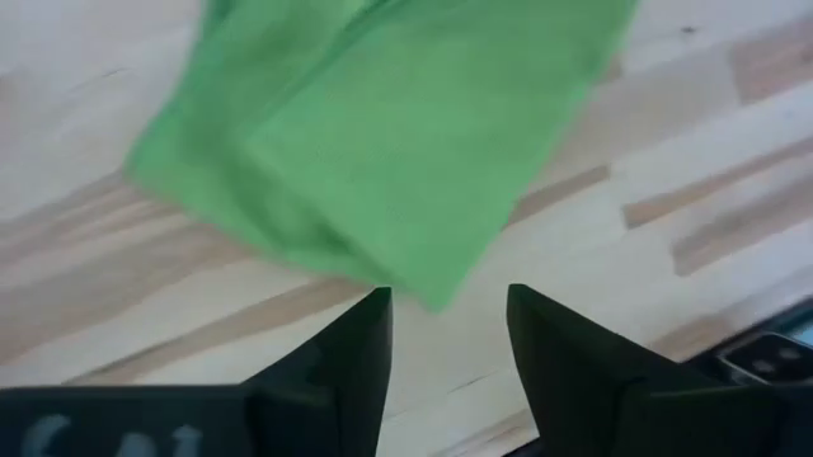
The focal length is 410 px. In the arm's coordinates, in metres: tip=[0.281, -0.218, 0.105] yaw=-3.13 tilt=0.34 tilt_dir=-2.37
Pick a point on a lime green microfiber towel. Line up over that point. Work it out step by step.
Lime green microfiber towel: pixel (351, 135)
Where the gripper would land: (381, 248)
Offset right in the image ≈ -0.014 m
Offset up in the image ≈ 0.055 m
Image right, in the arm's axes = (cos(yaw), sin(yaw)) = (cos(-3.13), sin(-3.13)) = (-1.000, -0.012)
Image up, in the arm's axes = (-sin(yaw), cos(yaw)) = (0.012, -1.000)
Move = offset right × image right + offset up × image up = -0.014 × (-1.000, -0.012) + 0.055 × (0.012, -1.000) = (0.015, -0.055) m
Goal = tip + move = (0.281, -0.218) + (0.015, -0.055) = (0.296, -0.273) m
Length of the move = √(0.015² + (-0.055)²) = 0.057 m
Already lined up (within 0.02 m)? 0.057 ≥ 0.02, so no
